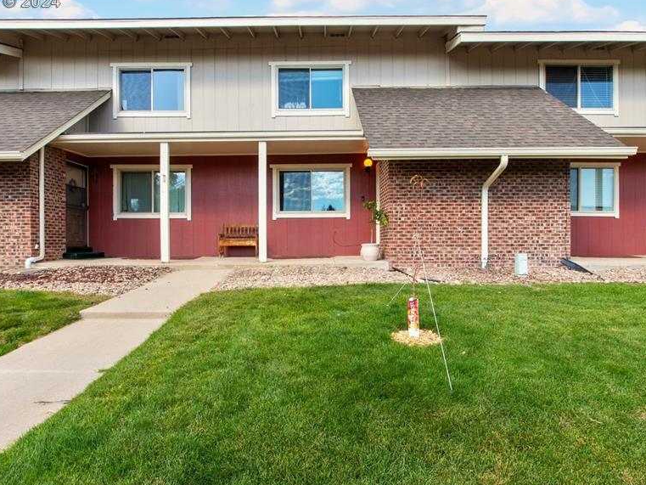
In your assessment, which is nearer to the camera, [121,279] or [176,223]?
[121,279]

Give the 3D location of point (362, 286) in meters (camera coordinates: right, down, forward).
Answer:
(0.59, 0.67, 6.39)

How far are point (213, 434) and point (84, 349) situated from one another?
2.46 metres

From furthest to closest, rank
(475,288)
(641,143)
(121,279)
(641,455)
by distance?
1. (641,143)
2. (121,279)
3. (475,288)
4. (641,455)

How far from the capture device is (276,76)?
35.1ft

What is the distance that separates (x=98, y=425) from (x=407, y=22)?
10311 millimetres

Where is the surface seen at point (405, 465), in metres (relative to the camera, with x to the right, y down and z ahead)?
(0.39, 1.06, 1.99)

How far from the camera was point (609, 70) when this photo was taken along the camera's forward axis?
10554 millimetres

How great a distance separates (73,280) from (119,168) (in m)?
4.32

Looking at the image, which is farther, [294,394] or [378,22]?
[378,22]

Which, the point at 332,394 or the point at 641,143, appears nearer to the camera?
the point at 332,394

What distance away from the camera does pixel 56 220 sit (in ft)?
31.3

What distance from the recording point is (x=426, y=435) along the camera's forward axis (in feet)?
7.37

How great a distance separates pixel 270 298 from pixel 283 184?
18.8ft

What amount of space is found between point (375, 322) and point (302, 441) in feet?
7.17

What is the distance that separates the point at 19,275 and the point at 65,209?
2.53m

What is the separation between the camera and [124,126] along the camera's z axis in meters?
10.6

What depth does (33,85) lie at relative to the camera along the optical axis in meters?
10.9

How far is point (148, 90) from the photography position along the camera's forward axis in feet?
35.5

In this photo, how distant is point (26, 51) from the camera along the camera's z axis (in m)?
10.8

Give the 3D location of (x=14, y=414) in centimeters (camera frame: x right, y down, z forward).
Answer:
(-198, 111, 271)

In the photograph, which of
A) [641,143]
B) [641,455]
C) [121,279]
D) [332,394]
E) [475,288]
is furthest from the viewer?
[641,143]

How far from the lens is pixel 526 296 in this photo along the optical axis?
18.8 ft
